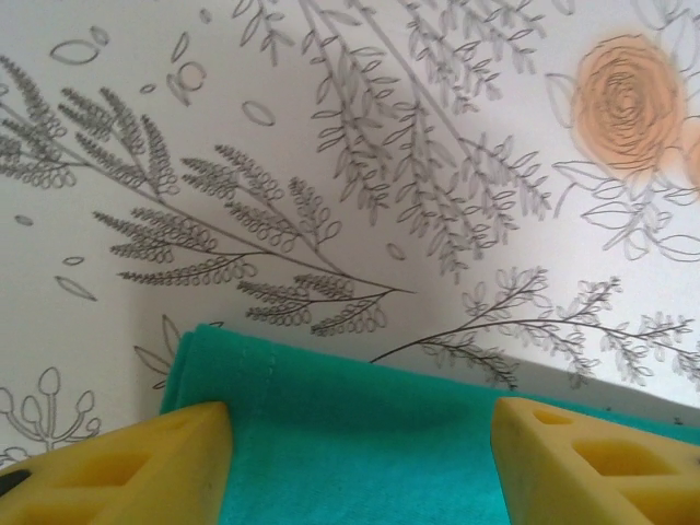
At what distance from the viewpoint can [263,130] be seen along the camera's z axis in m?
0.100

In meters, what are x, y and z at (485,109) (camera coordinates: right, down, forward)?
(0.035, -0.041, 0.113)

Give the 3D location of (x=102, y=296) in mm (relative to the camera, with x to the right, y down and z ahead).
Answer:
(-56, 8, 94)

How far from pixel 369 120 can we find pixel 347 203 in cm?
2.1

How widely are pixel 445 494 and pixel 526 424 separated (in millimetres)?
48

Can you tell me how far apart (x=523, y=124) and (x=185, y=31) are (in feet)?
0.290

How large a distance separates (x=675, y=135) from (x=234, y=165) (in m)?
0.131

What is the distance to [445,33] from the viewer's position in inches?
4.31

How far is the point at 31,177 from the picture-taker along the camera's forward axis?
0.089 metres

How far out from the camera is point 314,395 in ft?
0.331

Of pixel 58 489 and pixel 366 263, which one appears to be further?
pixel 366 263

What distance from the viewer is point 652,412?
0.134 metres

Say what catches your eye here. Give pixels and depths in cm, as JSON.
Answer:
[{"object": "shirt", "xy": [361, 439], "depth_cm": 10.5}]

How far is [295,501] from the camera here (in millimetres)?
104

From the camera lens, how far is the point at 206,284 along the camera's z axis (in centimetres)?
9.9

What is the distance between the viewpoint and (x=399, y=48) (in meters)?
0.107

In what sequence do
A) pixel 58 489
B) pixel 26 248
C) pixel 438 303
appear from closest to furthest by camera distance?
pixel 58 489
pixel 26 248
pixel 438 303

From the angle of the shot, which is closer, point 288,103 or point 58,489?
point 58,489
